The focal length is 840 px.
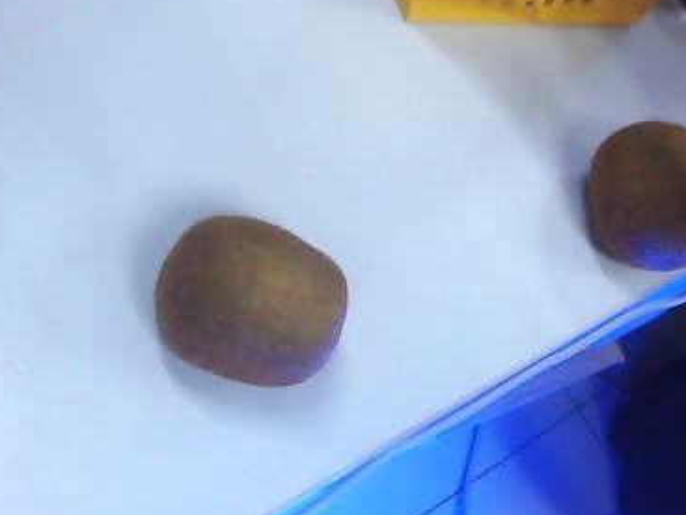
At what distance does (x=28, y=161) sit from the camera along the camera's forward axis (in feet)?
1.089

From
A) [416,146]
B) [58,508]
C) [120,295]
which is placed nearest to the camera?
[58,508]

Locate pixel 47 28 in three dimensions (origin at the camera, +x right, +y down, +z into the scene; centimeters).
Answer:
(-12.8, -9.9, 35.7)

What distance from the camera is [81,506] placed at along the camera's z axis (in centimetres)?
29.3

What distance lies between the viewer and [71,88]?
13.82 inches

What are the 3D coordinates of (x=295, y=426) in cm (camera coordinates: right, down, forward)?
(-1.9, 6.6, 33.3)

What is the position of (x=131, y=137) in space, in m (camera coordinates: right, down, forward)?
(-0.090, -0.051, 0.352)

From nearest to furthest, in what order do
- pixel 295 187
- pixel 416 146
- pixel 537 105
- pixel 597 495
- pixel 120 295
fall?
pixel 120 295 → pixel 295 187 → pixel 416 146 → pixel 537 105 → pixel 597 495

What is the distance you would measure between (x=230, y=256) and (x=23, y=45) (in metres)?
0.144

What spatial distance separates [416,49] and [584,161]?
104 mm

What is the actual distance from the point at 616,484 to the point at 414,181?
963mm

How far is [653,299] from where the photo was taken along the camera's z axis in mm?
430

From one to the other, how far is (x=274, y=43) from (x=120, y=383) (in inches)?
7.06

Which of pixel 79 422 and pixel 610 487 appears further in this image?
pixel 610 487

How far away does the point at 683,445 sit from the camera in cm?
117.4

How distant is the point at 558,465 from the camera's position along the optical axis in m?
1.200

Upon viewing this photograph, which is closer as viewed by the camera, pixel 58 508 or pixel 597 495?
pixel 58 508

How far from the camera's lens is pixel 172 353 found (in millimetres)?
325

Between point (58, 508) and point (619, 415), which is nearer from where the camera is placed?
point (58, 508)

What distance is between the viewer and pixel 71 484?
0.294m

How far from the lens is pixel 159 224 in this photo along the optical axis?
1.123ft

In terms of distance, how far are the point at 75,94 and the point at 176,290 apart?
0.112 m

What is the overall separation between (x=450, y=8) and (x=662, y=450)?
36.91 inches
